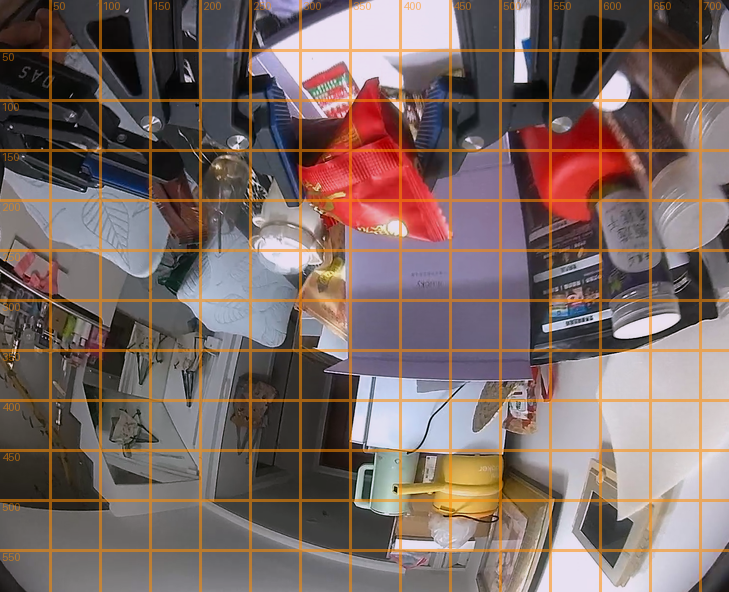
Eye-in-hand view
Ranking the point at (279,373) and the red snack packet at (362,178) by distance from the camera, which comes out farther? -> The more distant is the point at (279,373).
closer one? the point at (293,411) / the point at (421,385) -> The point at (421,385).
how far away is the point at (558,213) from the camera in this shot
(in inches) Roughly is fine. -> 9 inches.
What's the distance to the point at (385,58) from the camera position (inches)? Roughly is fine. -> Depth: 10 inches.
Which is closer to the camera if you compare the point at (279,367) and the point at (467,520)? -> It looks like the point at (467,520) is nearer.
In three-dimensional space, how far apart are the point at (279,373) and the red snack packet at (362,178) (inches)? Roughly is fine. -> The distance is about 124 inches.
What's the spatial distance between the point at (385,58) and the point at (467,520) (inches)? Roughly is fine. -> Around 43 inches.
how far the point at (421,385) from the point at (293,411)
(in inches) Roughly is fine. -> My estimate is 120 inches.
